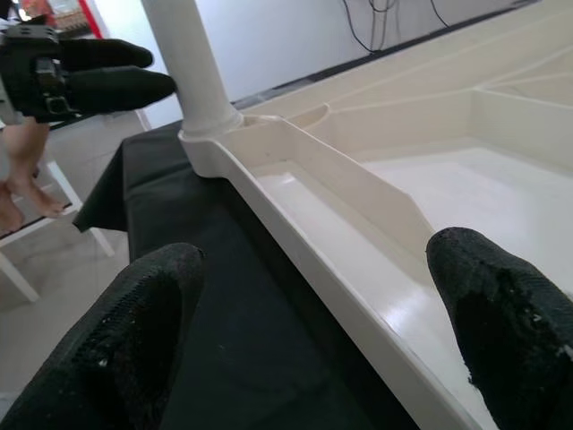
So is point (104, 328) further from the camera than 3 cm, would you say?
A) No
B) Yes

B) Yes

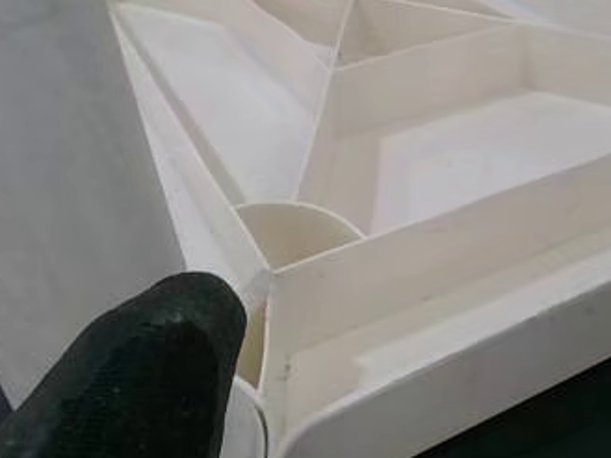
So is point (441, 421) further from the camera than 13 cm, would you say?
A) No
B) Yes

B) Yes

